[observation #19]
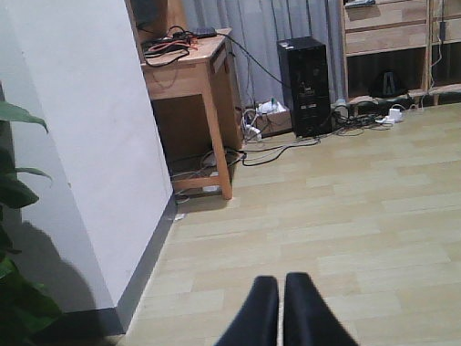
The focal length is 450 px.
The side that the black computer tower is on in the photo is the right.
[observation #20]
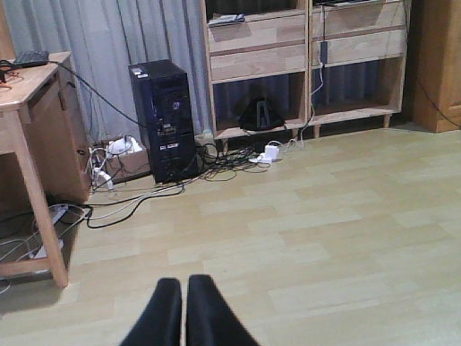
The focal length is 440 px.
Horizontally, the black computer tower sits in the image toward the left.
